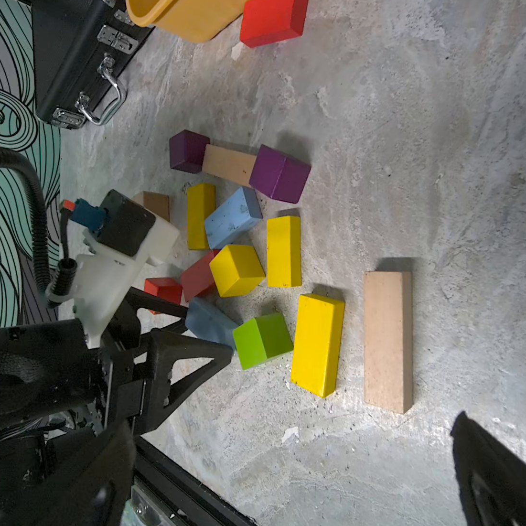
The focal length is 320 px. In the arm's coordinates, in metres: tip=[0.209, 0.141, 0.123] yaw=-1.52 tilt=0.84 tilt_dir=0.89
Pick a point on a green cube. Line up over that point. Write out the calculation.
Green cube: at (263, 340)
Spot straight below the gripper: (420, 359)
Gap right in the picture ≈ -0.102 m
Gap up in the picture ≈ 0.001 m
Picture right, in the arm's axes = (cos(yaw), sin(yaw)) = (cos(-1.52), sin(-1.52)) = (0.051, -0.999)
Picture up, in the arm's axes = (-sin(yaw), cos(yaw)) = (0.999, 0.051)
Move = gap right × picture right + gap up × picture up = -0.102 × (0.051, -0.999) + 0.001 × (0.999, 0.051) = (-0.004, 0.102) m
Goal = tip + move = (0.209, 0.141) + (-0.004, 0.102) = (0.205, 0.243) m
Length of the move = √((-0.004)² + 0.102²) = 0.102 m
Lined up before moving (within 0.02 m)? 0.102 ≥ 0.02, so no
